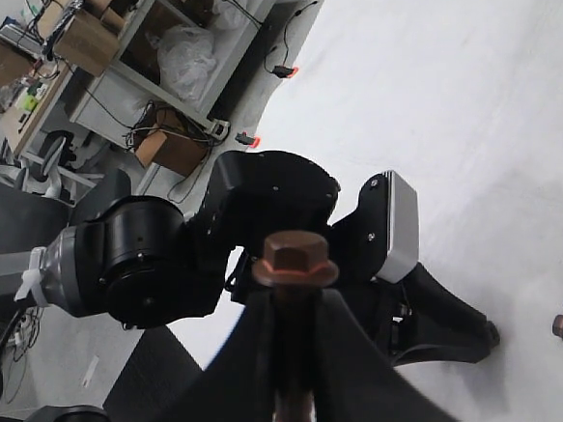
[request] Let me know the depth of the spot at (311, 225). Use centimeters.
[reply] 25.3 centimeters.
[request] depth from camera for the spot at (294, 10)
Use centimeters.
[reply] 234.5 centimeters.
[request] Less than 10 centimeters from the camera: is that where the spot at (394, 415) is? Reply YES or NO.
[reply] YES.
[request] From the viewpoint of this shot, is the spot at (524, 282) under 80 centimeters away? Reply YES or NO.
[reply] YES.
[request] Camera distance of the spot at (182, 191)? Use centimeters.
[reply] 243.1 centimeters.
